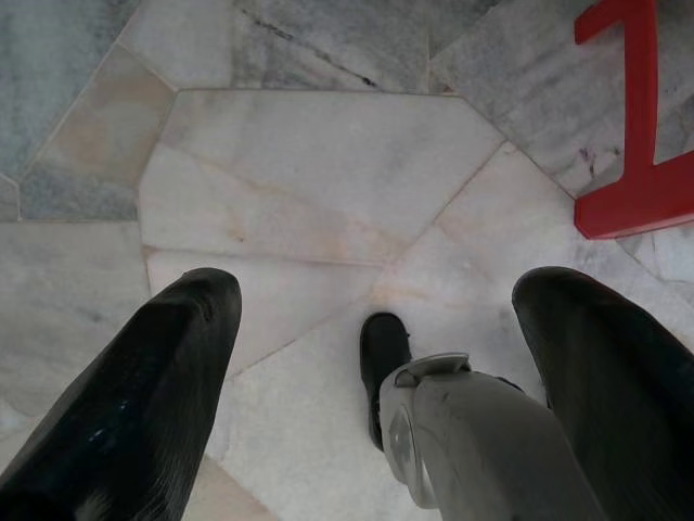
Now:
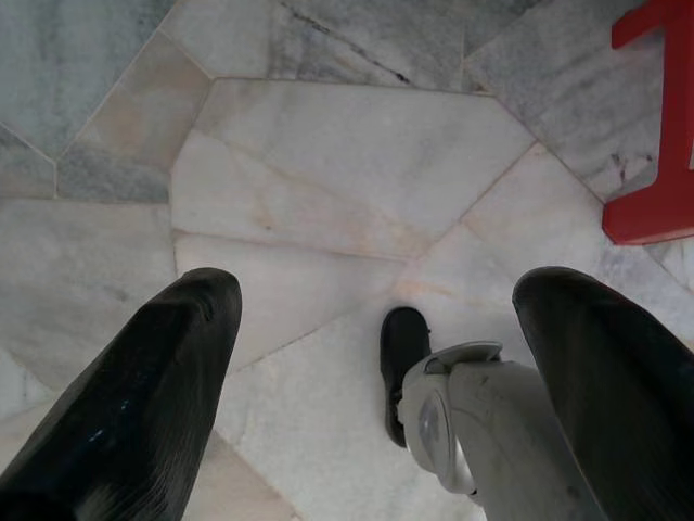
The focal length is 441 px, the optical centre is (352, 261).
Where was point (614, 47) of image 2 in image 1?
[577, 42]
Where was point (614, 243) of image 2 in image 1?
[587, 238]
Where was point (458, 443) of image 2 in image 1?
[422, 460]
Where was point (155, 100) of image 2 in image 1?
[118, 115]
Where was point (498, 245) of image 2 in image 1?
[472, 246]
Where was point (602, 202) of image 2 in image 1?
[573, 198]
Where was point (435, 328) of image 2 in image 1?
[414, 332]
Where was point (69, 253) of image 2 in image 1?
[38, 276]
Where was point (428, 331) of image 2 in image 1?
[407, 335]
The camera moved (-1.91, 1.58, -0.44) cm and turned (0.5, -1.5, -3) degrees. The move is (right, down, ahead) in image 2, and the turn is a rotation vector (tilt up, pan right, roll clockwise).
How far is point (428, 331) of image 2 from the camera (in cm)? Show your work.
In image 1: (407, 335)
Lens distortion: small
Corrected for the turn = (407, 335) rotated by (-0.5, 1.5, 3) degrees = (415, 342)
Disparity in x = 415 − 428 = -13 px
Pixels from centre = 415 − 352 = 63 px
Depth = (focal length × move right − pixels from centre × move ahead) ÷ disparity = (441 × (-1.91) − 63 × (-0.44)) ÷ (-13) = (-842.31 − (-27.72)) ÷ (-13) = -814.59 ÷ (-13) = 62.7 cm
